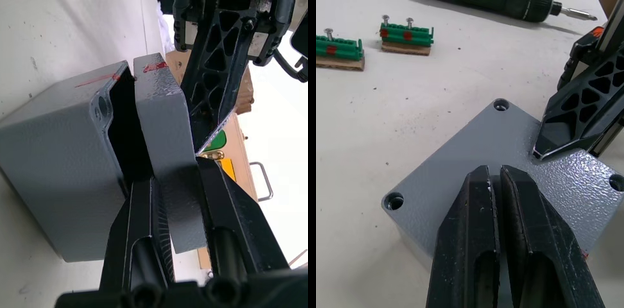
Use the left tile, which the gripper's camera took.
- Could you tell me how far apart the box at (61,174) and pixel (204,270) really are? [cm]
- 51.0 cm
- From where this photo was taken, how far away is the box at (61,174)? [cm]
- 9.2 cm
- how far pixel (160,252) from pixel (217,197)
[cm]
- 2.2 cm
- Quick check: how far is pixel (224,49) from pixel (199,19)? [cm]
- 2.6 cm
